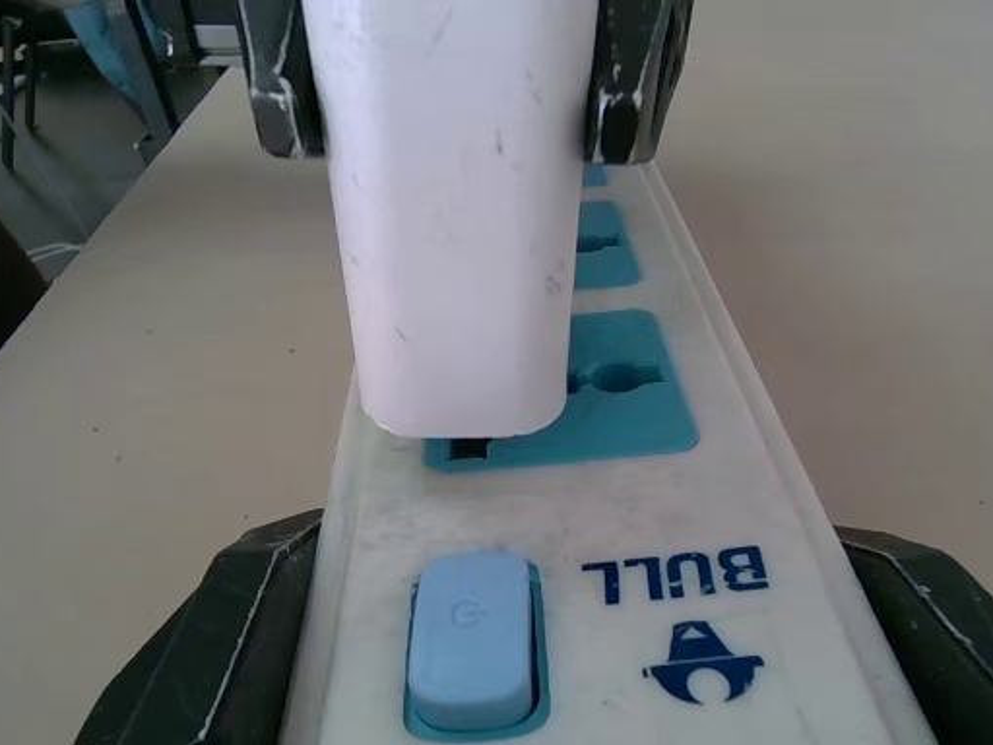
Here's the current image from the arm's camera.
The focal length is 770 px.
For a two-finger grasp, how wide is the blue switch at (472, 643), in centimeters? 1.1 cm
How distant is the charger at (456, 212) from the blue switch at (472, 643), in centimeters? 3.8 cm
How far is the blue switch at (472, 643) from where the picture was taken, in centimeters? 6.8 cm
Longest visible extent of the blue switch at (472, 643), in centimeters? 1.7 cm
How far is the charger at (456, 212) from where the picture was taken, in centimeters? 6.8 cm
